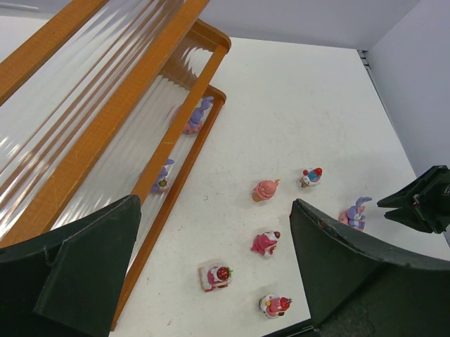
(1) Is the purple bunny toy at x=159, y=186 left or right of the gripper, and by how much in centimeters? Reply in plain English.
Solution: The arm's lateral step to align the jaws with the purple bunny toy at x=159, y=186 is 11.4 cm to the left.
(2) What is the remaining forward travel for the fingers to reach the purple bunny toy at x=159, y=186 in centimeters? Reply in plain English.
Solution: The remaining forward travel before the fingers are even with the purple bunny toy at x=159, y=186 is 21.5 cm.
